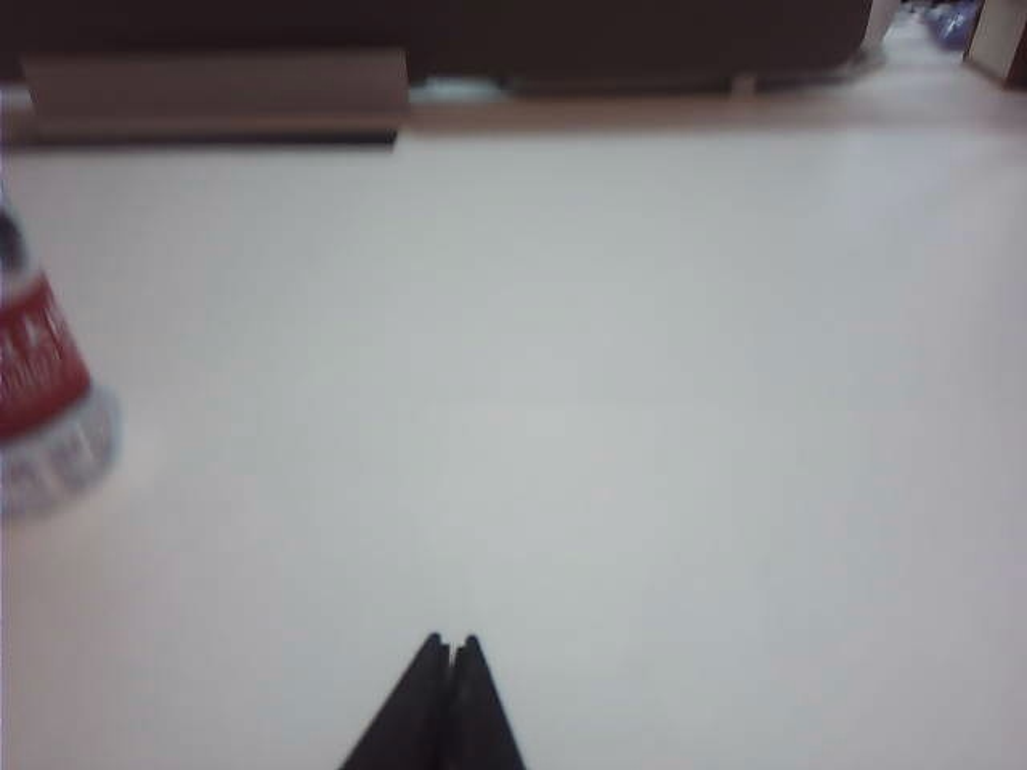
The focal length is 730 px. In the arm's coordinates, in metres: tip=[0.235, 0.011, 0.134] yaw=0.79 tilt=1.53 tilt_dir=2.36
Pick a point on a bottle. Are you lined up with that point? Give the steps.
Bottle: at (40, 387)
Spot straight below the gripper: below the picture
Gap right in the picture ≈ -0.172 m
Gap up in the picture ≈ 0.161 m
Picture right, in the arm's axes = (cos(yaw), sin(yaw)) = (cos(0.79), sin(0.79)) = (0.704, 0.710)
Picture up, in the arm's axes = (-sin(yaw), cos(yaw)) = (-0.710, 0.704)
Move = gap right × picture right + gap up × picture up = -0.172 × (0.704, 0.710) + 0.161 × (-0.710, 0.704) = (-0.235, -0.009) m
New position = tip + move = (0.235, 0.011) + (-0.235, -0.009) = (0.000, 0.002) m
Length of the move = √((-0.235)² + (-0.009)²) = 0.235 m
Lined up (within 0.02 m)? 0.235 ≥ 0.02, so no
